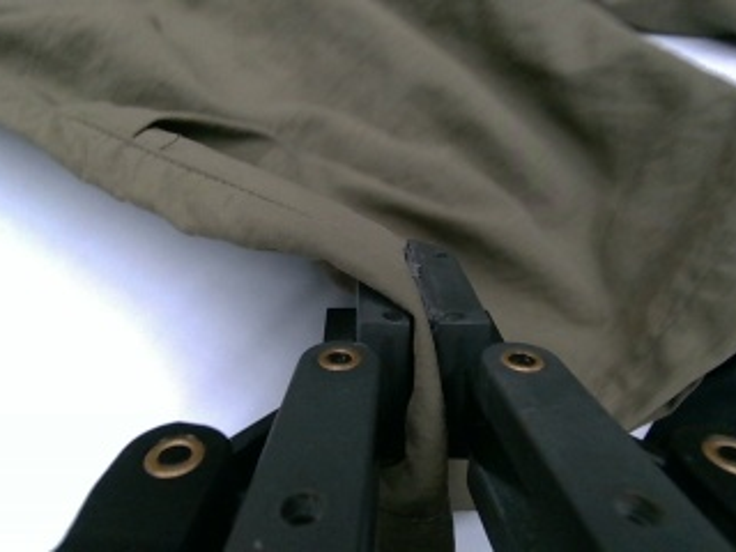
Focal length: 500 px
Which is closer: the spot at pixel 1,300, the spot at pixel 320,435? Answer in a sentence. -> The spot at pixel 320,435 is the nearer one.
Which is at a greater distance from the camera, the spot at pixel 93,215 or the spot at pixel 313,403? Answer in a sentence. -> I'd go with the spot at pixel 93,215.
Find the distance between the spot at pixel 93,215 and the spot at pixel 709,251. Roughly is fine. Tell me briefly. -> Estimated: 197mm.
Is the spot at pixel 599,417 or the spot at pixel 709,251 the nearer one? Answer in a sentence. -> It looks like the spot at pixel 599,417 is nearer.
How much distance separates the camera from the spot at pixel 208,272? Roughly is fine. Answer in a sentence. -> The depth is 163mm.
